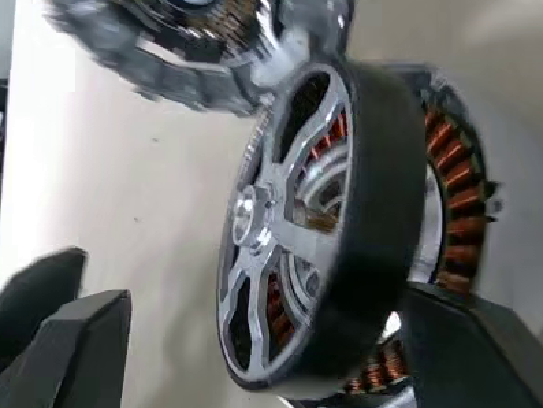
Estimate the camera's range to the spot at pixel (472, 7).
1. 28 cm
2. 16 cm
2. 16 cm

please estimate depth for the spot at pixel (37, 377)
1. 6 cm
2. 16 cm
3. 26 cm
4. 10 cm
1. 6 cm

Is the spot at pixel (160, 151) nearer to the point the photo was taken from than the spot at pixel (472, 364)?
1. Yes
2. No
2. No

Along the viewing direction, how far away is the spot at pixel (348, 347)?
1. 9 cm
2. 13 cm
1. 9 cm

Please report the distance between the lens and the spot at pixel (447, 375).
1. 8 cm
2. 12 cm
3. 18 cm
1. 8 cm

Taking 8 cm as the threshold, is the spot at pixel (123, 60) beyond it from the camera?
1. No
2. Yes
2. Yes

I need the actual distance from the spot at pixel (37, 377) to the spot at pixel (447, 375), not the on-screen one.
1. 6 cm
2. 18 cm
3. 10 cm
1. 6 cm

